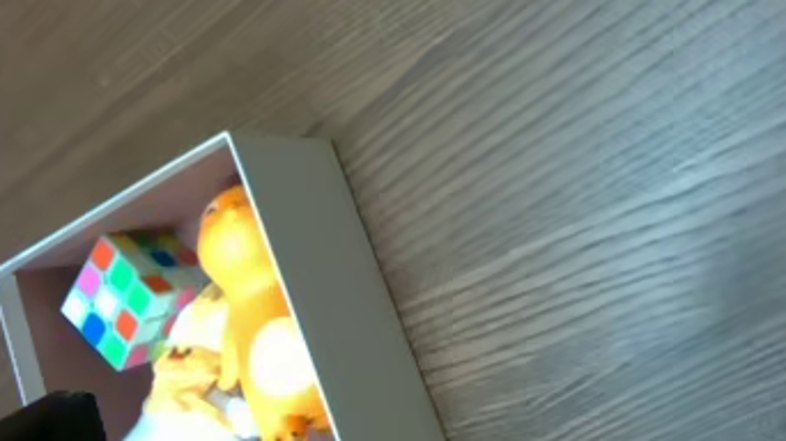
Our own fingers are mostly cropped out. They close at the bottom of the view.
### For alignment with the cube at column 143, row 279, what lateral step should the arm take? In mm, please. Use signs: + is left.
+175

### How should I move, left or right, to get my gripper in line with the orange toy animal at column 265, row 352?
left

### How far forward until the jaws are level with the orange toy animal at column 265, row 352? In mm, please.
225

### Approach-axis distance from fingertips to the cube at column 143, row 279, please. In mm, please.
285

